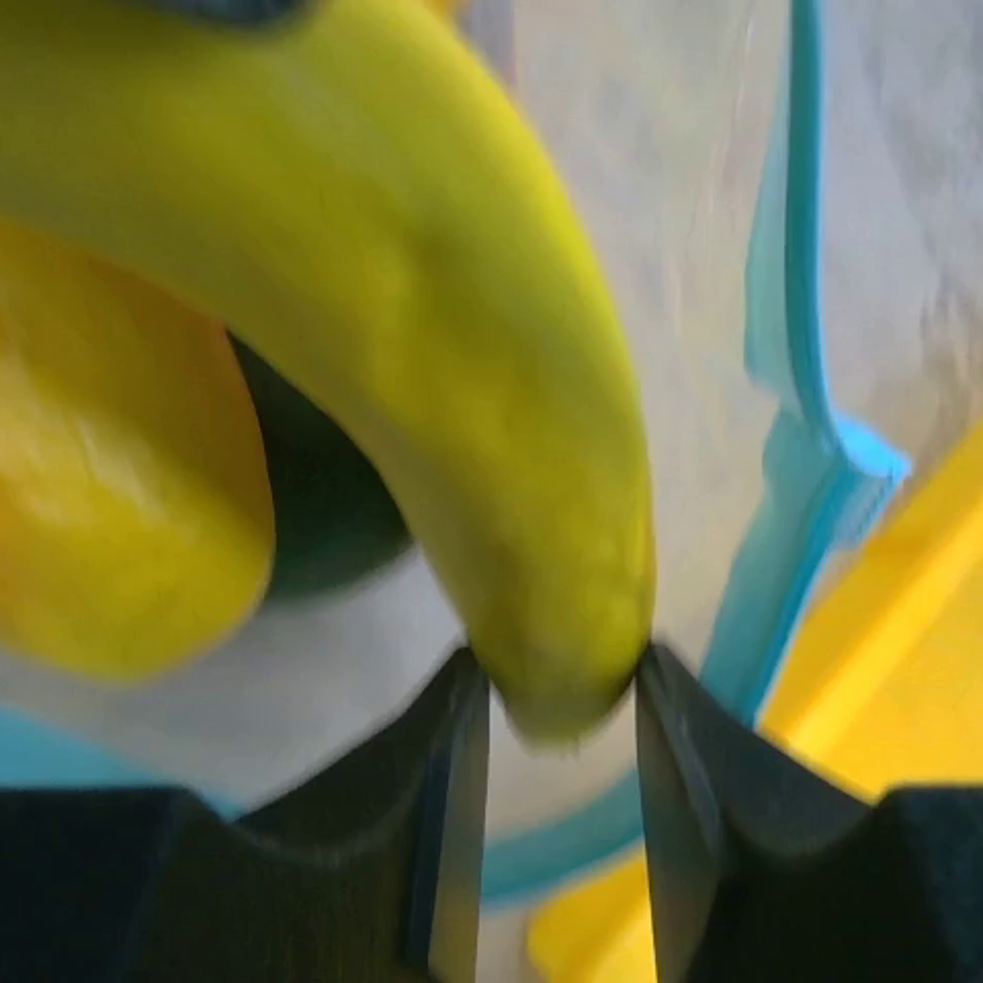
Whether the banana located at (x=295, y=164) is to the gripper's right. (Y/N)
N
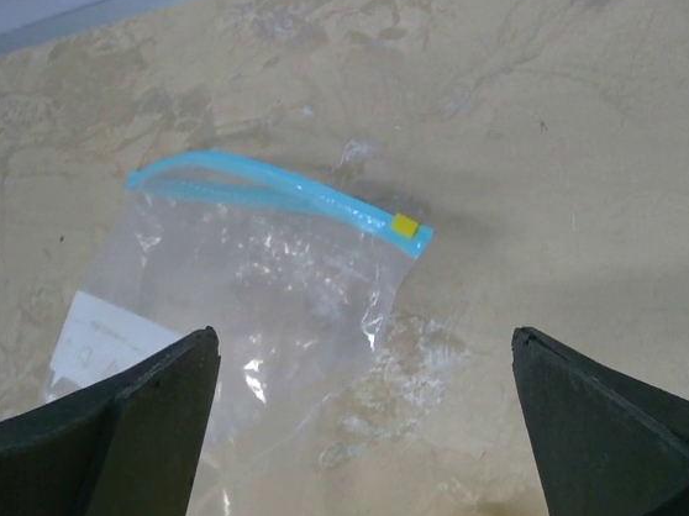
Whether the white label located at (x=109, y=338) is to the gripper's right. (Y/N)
N
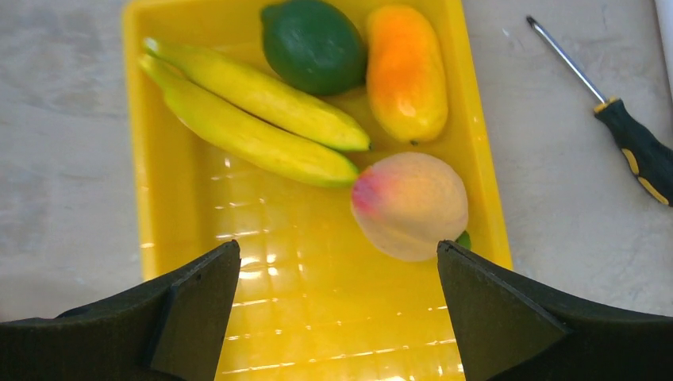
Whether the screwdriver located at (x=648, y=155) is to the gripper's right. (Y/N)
Y
